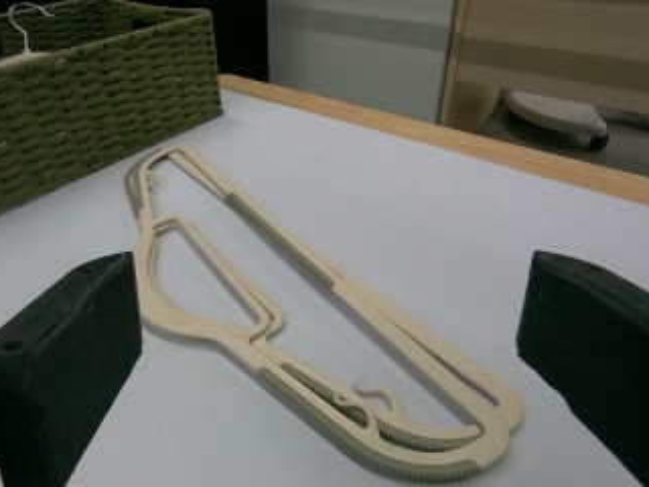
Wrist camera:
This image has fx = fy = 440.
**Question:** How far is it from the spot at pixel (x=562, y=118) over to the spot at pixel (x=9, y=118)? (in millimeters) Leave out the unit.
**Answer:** 1814

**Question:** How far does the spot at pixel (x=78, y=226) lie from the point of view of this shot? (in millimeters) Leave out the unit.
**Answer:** 372

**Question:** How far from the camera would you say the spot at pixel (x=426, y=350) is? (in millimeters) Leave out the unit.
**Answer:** 270

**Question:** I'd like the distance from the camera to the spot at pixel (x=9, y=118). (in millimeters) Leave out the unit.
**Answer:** 365

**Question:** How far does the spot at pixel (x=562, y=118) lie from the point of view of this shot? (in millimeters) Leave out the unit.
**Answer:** 1711

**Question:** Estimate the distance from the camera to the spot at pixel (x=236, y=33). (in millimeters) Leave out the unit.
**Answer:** 1365

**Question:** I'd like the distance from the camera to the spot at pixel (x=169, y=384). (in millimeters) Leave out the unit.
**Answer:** 250

